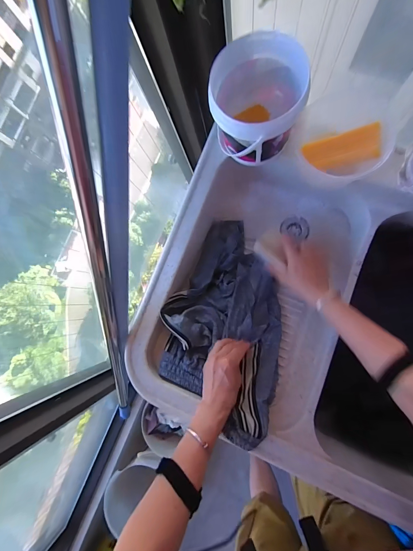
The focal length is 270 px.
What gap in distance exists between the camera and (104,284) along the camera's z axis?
1.233ft

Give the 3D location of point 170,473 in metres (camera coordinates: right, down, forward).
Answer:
(-0.049, 0.271, 0.363)

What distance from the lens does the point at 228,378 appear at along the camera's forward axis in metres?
0.438

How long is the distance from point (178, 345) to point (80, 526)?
3.255ft

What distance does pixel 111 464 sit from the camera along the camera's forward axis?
100.7cm

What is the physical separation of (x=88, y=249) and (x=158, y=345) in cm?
28.2

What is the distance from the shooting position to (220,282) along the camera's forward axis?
1.872ft

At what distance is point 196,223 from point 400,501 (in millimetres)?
574

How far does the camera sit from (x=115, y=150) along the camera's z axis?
0.252 meters

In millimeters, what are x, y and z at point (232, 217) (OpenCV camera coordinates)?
(61, -139, 633)

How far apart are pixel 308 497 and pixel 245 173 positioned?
736 mm

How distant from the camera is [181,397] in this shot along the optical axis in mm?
496

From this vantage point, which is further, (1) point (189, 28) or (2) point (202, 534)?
(2) point (202, 534)

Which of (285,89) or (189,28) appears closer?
(189,28)

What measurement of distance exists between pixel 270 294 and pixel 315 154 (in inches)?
10.78

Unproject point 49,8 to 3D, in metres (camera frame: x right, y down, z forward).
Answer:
(-0.100, -0.171, 0.170)

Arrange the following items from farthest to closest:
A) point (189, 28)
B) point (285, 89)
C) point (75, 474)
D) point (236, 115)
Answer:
point (75, 474) → point (236, 115) → point (285, 89) → point (189, 28)

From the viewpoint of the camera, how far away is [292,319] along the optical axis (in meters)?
0.552

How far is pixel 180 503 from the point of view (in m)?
0.341

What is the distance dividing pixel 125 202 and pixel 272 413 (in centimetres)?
43.4

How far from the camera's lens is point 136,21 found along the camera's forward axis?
1.206 ft

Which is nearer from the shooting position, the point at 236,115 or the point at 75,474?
the point at 236,115

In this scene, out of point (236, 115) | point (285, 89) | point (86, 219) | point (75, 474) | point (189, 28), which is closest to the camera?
point (86, 219)
